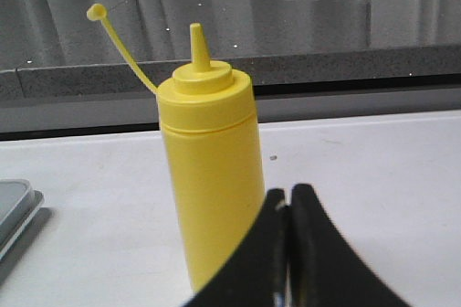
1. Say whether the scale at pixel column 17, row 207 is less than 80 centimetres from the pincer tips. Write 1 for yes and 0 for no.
1
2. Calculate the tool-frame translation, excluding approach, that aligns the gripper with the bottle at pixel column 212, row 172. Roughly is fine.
Left: 5 centimetres, down: 7 centimetres.
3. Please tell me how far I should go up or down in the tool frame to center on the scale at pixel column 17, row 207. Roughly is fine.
Down: 16 centimetres.
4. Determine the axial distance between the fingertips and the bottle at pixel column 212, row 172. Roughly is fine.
Around 15 centimetres.
